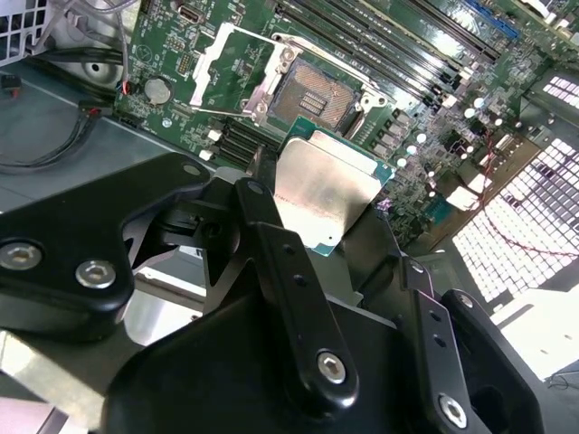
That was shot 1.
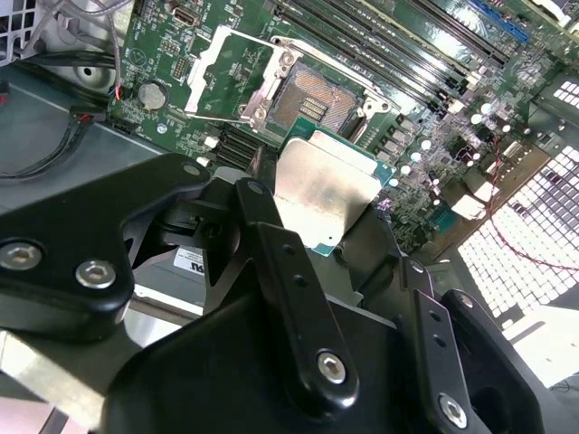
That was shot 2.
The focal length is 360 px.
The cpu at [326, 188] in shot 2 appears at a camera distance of 14.6 cm.
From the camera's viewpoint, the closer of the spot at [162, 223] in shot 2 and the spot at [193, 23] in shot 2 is the spot at [162, 223] in shot 2.
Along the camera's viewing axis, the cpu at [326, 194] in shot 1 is 14.8 cm out.
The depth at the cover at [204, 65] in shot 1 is 22.6 cm.
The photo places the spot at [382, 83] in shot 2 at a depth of 26.5 cm.
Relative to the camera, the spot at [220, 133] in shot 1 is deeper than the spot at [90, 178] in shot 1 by 5.4 cm.
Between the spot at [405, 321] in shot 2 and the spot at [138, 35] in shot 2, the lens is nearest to the spot at [405, 321] in shot 2.
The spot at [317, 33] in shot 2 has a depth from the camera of 24.5 cm.
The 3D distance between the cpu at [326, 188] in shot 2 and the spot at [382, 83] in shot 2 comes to 15.7 cm.
